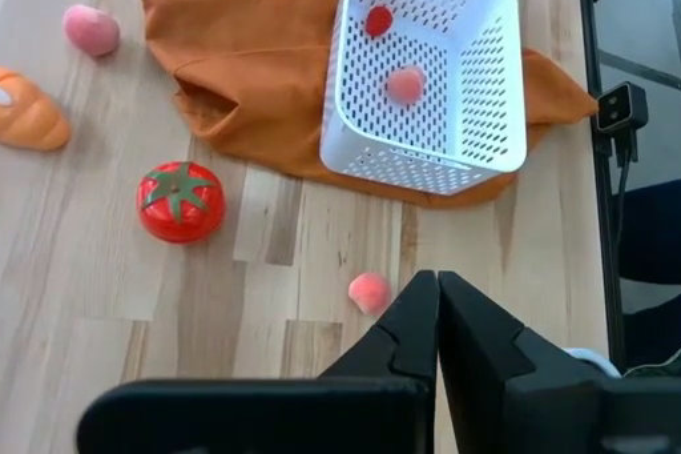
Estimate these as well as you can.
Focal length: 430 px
side-to-side offset of the tomato at (181, 205) from fingertips
Reply in plain English. Answer: It comes to 15.1 centimeters to the left.
With 20 centimeters more along my pointing direction, would I still be short of the white basket at (447, 29)? Answer: Yes.
As seen by the hand camera, should the hand move up or down to line up on the white basket at (447, 29)? Reply in plain English. Answer: It has to go up to point at the white basket at (447, 29).
Is the tomato at (181, 205) still farther away than 6.6 centimeters along the line the tool tip is pointing? Answer: Yes.
To center the gripper on the white basket at (447, 29), go left or right? Reply in plain English. Answer: Right for the white basket at (447, 29).
